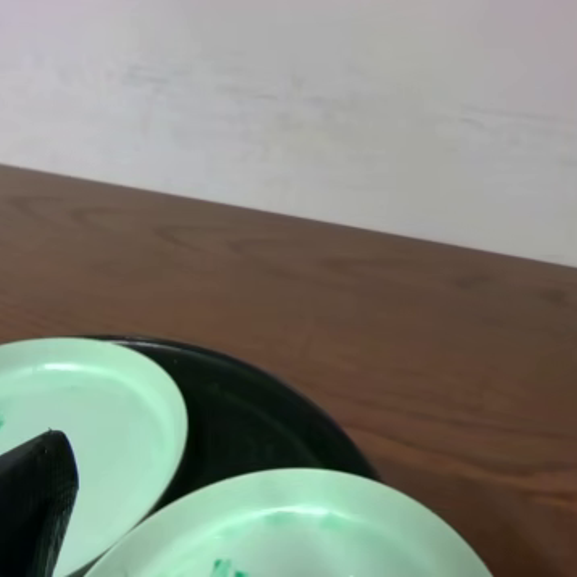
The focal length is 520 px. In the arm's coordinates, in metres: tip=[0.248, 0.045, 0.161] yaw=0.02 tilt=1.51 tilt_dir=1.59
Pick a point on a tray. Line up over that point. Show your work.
Tray: at (257, 423)
Going straight down, the gripper lands: below the image
Gap right in the image ≈ -0.037 m
Gap up in the image ≈ 0.187 m
Image right, in the arm's axes = (cos(yaw), sin(yaw)) = (cos(0.02), sin(0.02)) = (1.000, 0.020)
Image up, in the arm's axes = (-sin(yaw), cos(yaw)) = (-0.020, 1.000)
Move = gap right × image right + gap up × image up = -0.037 × (1.000, 0.020) + 0.187 × (-0.020, 1.000) = (-0.041, 0.186) m
New position = tip + move = (0.248, 0.045) + (-0.041, 0.186) = (0.207, 0.231) m
Length of the move = √((-0.041)² + 0.186²) = 0.190 m
Lined up before the move (within 0.02 m)? 0.190 ≥ 0.02, so no
